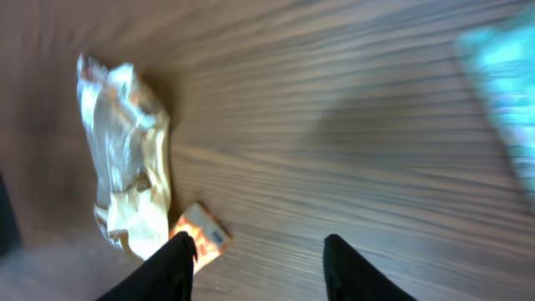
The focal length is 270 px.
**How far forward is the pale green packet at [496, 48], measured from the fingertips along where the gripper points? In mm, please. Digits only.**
92

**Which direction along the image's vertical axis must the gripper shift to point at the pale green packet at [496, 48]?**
up

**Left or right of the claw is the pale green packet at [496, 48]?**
right

